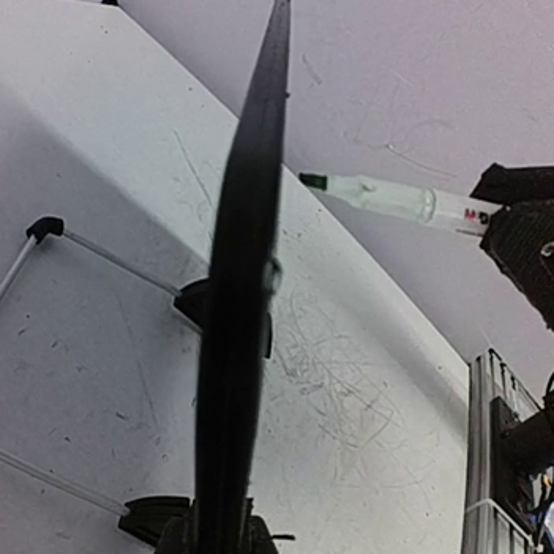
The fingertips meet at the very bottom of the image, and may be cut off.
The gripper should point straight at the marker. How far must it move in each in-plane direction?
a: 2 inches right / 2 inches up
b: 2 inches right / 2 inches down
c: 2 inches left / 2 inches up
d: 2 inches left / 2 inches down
a: 2 inches right / 2 inches up
